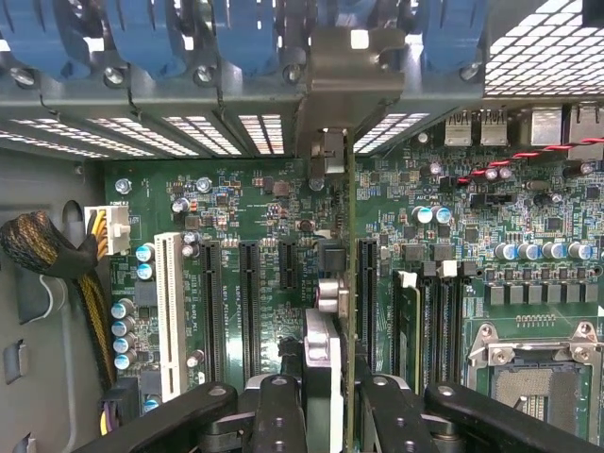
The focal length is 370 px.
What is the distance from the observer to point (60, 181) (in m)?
0.168

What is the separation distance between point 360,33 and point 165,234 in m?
0.141

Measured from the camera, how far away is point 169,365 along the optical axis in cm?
18.9

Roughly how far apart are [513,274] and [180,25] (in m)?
0.201

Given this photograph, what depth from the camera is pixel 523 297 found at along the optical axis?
0.654 ft

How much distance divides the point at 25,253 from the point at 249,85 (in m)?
0.101

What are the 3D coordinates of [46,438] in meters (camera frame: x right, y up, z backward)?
(-0.108, -0.088, -0.157)

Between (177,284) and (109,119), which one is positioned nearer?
(109,119)

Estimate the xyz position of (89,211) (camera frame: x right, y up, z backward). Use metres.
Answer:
(-0.098, 0.009, -0.171)

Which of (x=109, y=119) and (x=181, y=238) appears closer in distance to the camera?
(x=109, y=119)

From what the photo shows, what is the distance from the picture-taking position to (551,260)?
0.202 meters

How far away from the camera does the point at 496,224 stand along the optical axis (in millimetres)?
200

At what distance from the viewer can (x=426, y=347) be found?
0.203 metres

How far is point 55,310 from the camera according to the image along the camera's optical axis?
152 millimetres

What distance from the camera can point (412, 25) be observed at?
0.078 meters

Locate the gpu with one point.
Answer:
(326, 350)

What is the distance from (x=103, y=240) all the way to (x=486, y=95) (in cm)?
18.2

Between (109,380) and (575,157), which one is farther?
(109,380)
